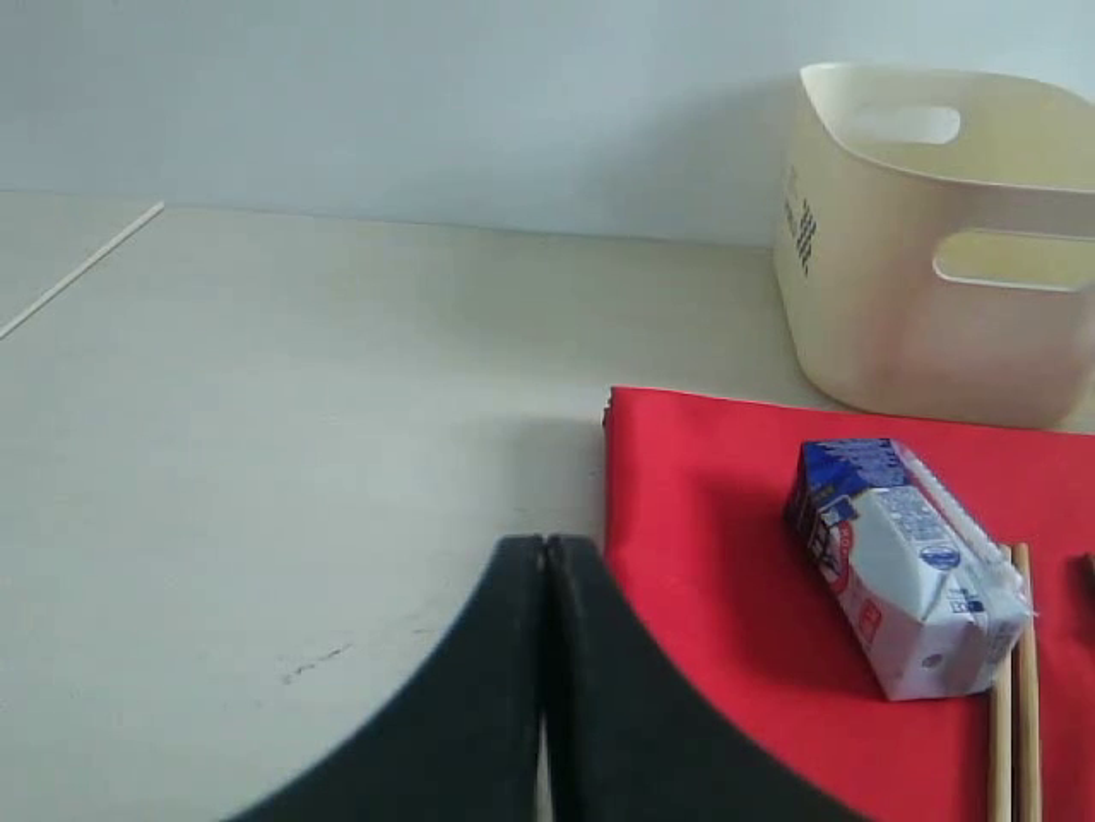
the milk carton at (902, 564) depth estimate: 31.4 centimeters
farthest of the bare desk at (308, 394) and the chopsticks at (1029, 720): the bare desk
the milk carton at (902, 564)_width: 6.1 centimeters
